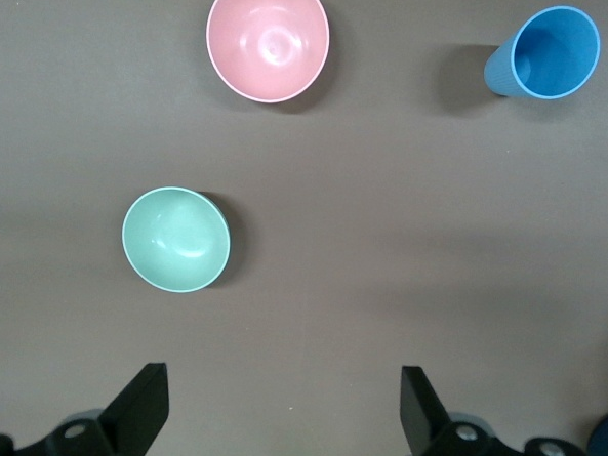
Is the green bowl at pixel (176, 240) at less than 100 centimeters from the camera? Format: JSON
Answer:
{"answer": true}
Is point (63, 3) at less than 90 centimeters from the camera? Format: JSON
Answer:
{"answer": true}
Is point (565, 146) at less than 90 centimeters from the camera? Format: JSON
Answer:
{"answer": true}
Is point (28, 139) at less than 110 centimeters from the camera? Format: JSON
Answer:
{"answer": true}
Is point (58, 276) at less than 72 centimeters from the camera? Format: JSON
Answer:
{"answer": true}
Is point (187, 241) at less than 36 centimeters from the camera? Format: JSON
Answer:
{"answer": false}
